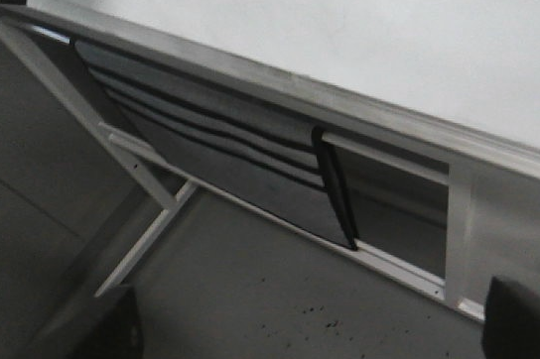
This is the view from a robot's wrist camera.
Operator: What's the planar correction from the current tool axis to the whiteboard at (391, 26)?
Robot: 0.051 m to the right, 0.056 m up
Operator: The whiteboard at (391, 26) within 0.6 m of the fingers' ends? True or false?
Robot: true
